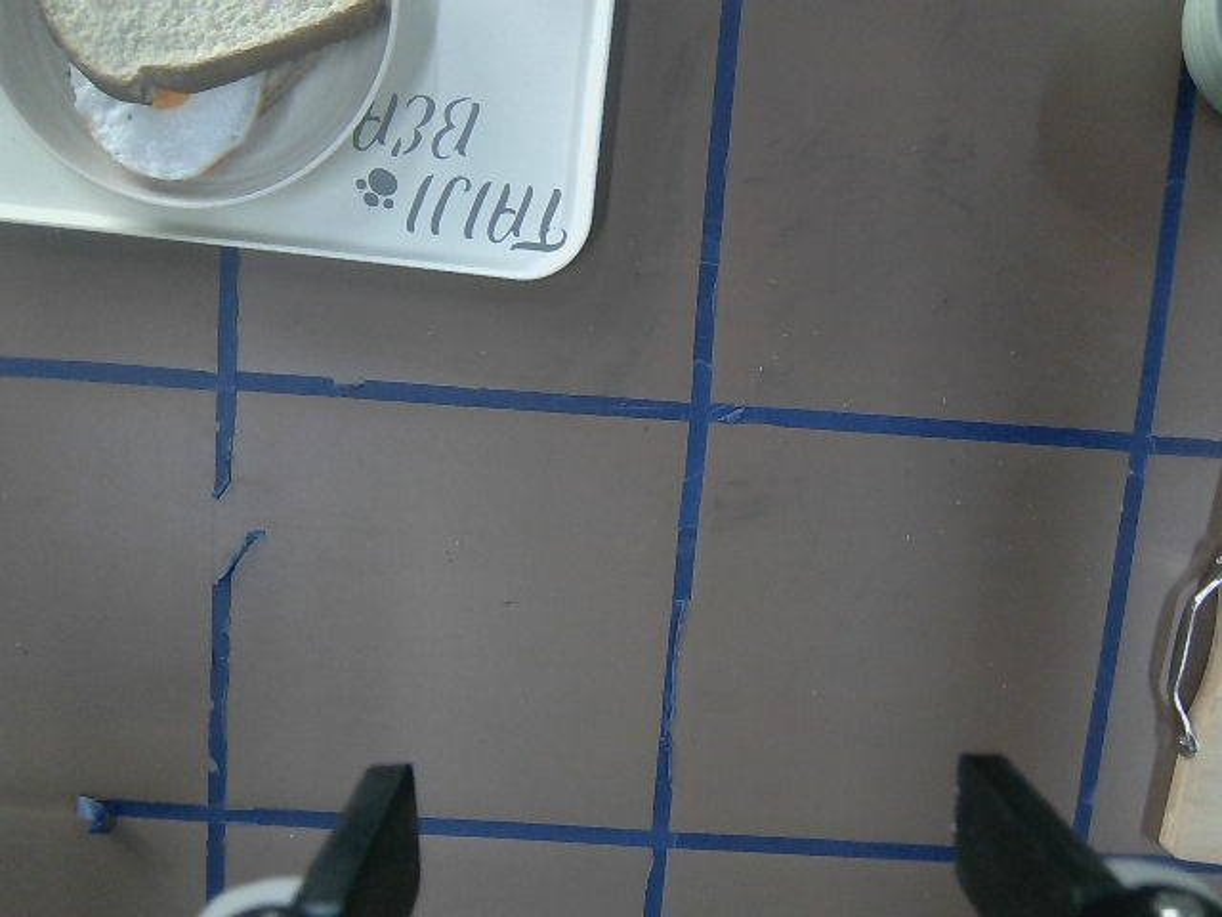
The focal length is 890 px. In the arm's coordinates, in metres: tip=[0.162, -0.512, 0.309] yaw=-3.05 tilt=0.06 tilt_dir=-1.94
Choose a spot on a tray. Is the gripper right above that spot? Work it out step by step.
Tray: at (464, 172)
Spot straight below the gripper: (625, 531)
Error right in the image ≈ -0.078 m
Error up in the image ≈ 0.186 m
Image right, in the arm's axes = (cos(yaw), sin(yaw)) = (cos(-3.05), sin(-3.05)) = (-0.996, -0.091)
Image up, in the arm's axes = (-sin(yaw), cos(yaw)) = (0.091, -0.996)
Move = error right × image right + error up × image up = -0.078 × (-0.996, -0.091) + 0.186 × (0.091, -0.996) = (0.095, -0.178) m
Target = tip + move = (0.162, -0.512) + (0.095, -0.178) = (0.257, -0.690) m
Length of the move = √(0.095² + (-0.178)²) = 0.202 m
Lined up (within 0.02 m)? 0.202 ≥ 0.02, so no
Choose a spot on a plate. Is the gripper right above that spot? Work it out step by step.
Plate: at (291, 142)
Spot straight below the gripper: (625, 531)
Error right in the image ≈ -0.164 m
Error up in the image ≈ 0.202 m
Image right, in the arm's axes = (cos(yaw), sin(yaw)) = (cos(-3.05), sin(-3.05)) = (-0.996, -0.091)
Image up, in the arm's axes = (-sin(yaw), cos(yaw)) = (0.091, -0.996)
Move = error right × image right + error up × image up = -0.164 × (-0.996, -0.091) + 0.202 × (0.091, -0.996) = (0.182, -0.186) m
Target = tip + move = (0.162, -0.512) + (0.182, -0.186) = (0.344, -0.698) m
Length of the move = √(0.182² + (-0.186)²) = 0.260 m
Lined up (within 0.02 m)? 0.260 ≥ 0.02, so no
